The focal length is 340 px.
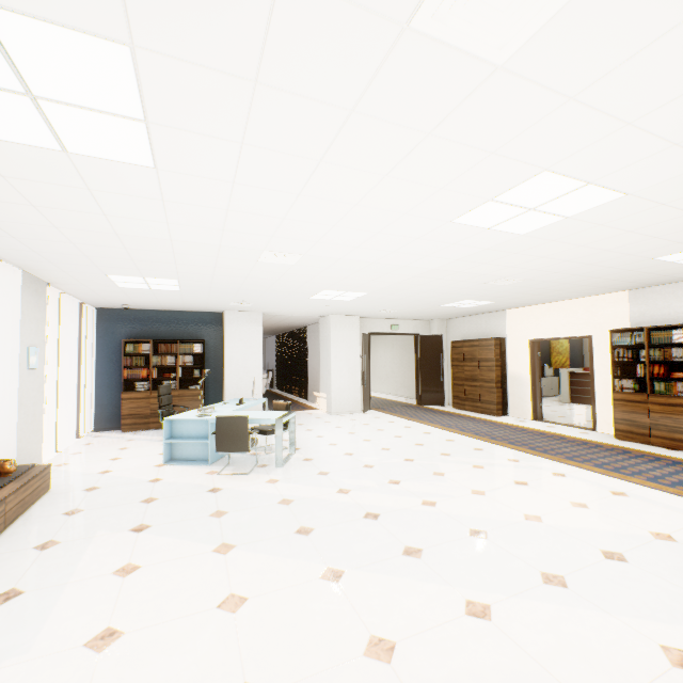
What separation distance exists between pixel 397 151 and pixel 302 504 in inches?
145

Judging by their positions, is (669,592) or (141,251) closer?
(669,592)

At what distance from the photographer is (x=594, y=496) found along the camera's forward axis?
408cm

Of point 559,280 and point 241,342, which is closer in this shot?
point 559,280

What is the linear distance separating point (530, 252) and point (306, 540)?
4208 millimetres

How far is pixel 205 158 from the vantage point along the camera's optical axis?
87.2 inches

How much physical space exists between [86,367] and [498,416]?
1074 cm

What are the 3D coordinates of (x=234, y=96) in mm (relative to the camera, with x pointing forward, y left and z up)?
(1697, 533, 1217)

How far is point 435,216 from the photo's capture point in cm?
318

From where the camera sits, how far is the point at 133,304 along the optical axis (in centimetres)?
798

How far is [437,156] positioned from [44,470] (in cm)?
562

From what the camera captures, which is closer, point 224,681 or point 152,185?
point 224,681

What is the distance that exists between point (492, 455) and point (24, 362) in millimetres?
7386

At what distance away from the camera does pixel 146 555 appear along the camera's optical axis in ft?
9.78

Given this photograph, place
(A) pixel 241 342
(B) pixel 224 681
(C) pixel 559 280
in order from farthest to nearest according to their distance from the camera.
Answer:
(A) pixel 241 342, (C) pixel 559 280, (B) pixel 224 681

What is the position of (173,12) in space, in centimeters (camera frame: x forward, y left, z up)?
(128, 63, 124)

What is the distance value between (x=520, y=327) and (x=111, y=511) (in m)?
9.55

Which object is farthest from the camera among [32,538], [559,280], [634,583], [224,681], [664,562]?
[559,280]

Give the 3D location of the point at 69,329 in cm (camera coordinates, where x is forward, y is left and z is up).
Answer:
(809, 644, 29)

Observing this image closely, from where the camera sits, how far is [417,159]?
7.41 ft

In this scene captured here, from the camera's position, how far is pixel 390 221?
329 centimetres

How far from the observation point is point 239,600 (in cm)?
241

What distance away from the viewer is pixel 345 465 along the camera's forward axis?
5.38 metres
